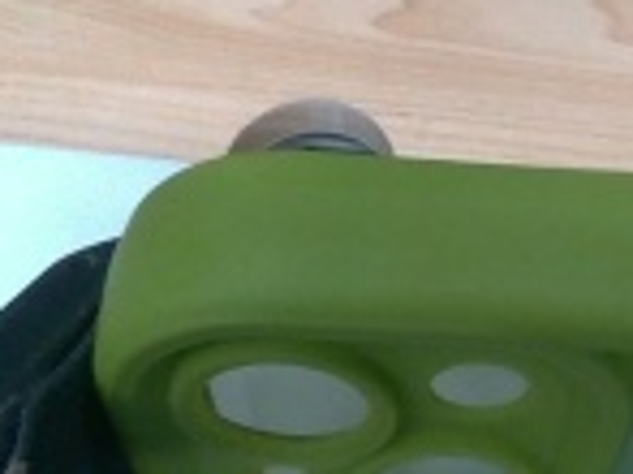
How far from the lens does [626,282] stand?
0.06 m

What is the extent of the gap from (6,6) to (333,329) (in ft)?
0.94

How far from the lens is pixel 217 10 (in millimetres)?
309

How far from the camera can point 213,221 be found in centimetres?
6.9

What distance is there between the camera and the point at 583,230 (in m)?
0.07

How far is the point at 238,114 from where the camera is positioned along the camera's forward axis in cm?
28.8

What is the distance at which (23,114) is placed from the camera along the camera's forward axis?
0.978 ft

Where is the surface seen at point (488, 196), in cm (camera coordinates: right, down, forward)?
(1.3, -0.3, 6.7)

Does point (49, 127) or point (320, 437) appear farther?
point (49, 127)

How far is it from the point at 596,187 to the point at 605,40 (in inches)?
9.38

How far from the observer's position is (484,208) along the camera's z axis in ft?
0.22

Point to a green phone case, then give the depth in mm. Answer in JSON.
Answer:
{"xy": [574, 303], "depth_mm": 62}

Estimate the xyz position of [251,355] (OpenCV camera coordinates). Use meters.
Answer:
(-0.004, 0.009, 0.070)

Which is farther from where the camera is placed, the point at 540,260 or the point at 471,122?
the point at 471,122

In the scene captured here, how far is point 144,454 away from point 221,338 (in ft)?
0.06

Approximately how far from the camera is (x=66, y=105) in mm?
298
